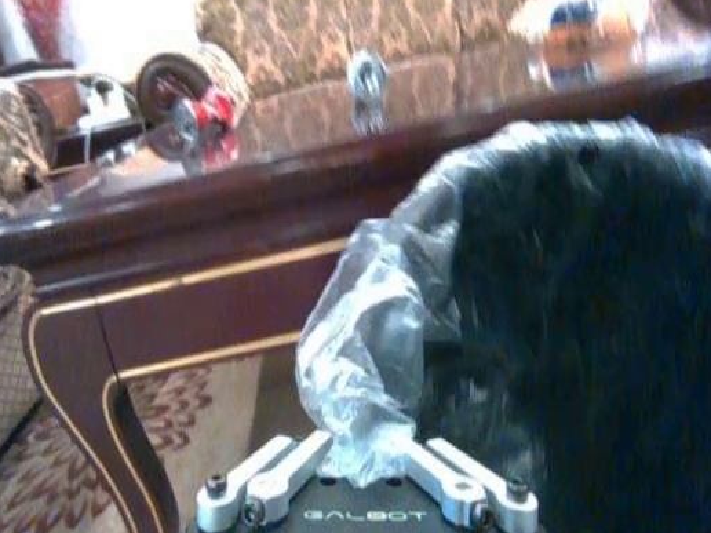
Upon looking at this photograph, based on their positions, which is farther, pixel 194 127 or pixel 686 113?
pixel 194 127

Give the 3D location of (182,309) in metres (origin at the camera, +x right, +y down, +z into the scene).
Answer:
(-0.234, 0.043, 0.589)

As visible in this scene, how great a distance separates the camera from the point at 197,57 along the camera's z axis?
1610mm

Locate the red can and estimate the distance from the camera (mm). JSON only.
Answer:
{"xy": [201, 113], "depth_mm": 744}

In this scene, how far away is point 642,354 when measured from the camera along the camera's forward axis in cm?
20.9

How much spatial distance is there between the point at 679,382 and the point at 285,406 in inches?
35.80

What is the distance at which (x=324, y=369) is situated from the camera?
150mm

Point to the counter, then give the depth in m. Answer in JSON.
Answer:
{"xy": [212, 252], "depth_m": 0.570}

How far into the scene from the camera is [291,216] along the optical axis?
0.559 meters

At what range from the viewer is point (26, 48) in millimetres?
2321

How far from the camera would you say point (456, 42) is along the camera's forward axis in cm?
213.7

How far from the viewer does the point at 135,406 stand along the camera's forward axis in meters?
1.126

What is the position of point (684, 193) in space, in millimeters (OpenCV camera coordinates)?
(136, -23, 193)

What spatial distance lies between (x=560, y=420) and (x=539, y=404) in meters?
0.012

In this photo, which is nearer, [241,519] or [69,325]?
[241,519]

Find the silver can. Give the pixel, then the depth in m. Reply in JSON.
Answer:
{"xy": [365, 75], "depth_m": 0.697}

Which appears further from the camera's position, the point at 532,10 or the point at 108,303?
the point at 532,10

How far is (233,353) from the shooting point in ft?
1.998

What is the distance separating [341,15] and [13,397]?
1.741 meters

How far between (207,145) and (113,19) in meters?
2.117
